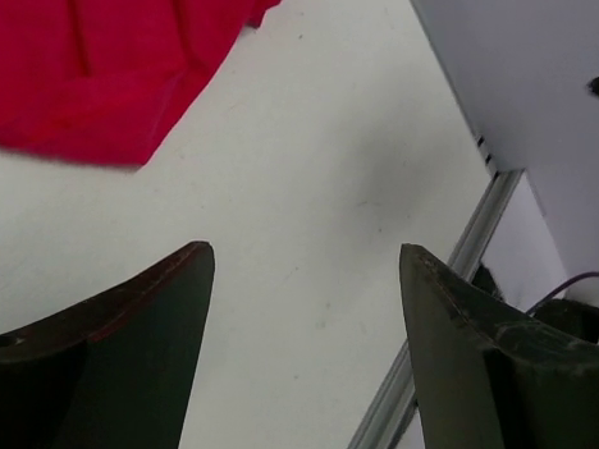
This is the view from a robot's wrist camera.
Operator: is the cloth at (85, 8) on the gripper's right side
a. No
b. Yes
Robot: a.
Operator: Ignoring left-right and up-down, how far ahead of the fingers along the tool axis is the cloth at (85, 8)?
a. 18.5cm
b. 12.5cm
c. 27.5cm
d. 40.8cm
Robot: a.
